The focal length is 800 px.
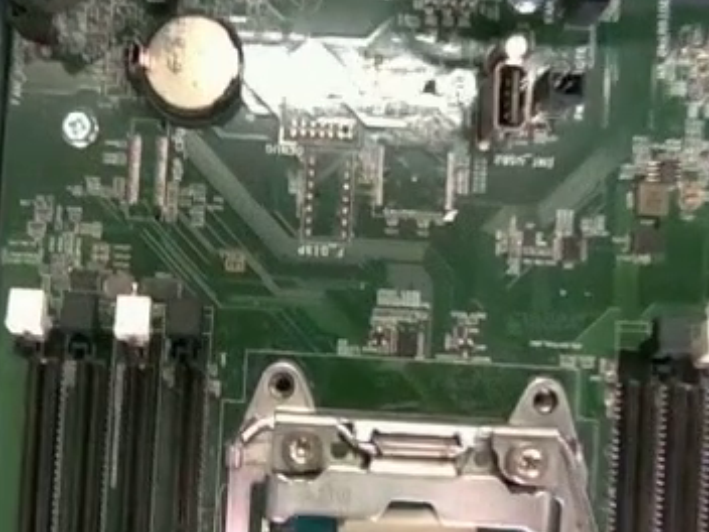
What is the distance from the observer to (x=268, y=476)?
16.0 cm

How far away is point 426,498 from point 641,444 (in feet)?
0.156

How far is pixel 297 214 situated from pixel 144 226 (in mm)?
33

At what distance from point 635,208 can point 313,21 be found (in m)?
0.080

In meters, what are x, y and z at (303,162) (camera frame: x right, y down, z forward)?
(-0.011, -0.022, 0.173)

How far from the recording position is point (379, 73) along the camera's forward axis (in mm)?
176

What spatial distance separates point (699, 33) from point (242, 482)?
139mm

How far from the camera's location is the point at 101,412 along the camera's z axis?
16.0 cm

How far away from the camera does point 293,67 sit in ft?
0.572

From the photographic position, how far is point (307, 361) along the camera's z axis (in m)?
0.169

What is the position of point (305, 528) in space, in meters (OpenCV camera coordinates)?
(-0.010, 0.054, 0.160)

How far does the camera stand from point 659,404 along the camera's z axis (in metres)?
0.171

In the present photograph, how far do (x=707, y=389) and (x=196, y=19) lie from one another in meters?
0.132

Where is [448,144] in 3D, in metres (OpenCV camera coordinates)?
(0.020, -0.026, 0.176)

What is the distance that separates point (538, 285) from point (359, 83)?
0.058 metres

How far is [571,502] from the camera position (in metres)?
0.168

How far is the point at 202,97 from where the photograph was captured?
166 mm

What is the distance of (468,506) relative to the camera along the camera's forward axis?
16.2 centimetres
